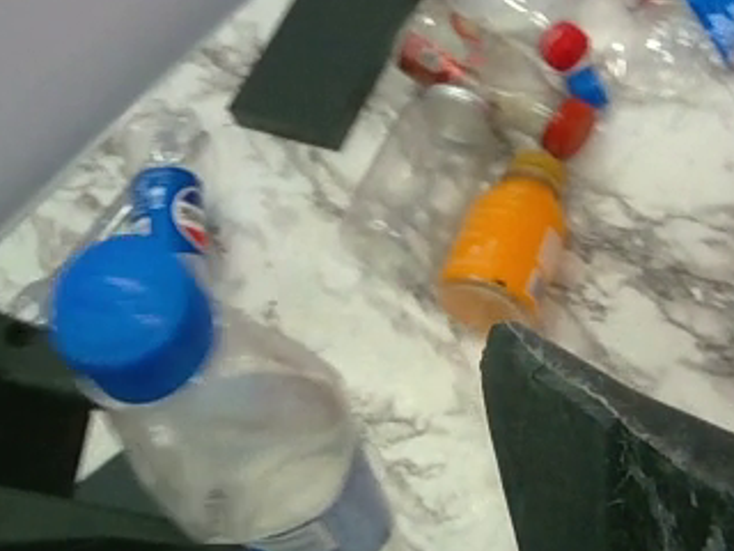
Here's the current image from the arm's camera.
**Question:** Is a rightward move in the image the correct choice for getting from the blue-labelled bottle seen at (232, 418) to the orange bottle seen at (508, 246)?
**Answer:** yes

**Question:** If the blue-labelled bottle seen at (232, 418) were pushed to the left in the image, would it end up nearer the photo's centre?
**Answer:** no

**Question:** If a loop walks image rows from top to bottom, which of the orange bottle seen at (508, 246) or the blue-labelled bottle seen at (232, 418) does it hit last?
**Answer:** the blue-labelled bottle

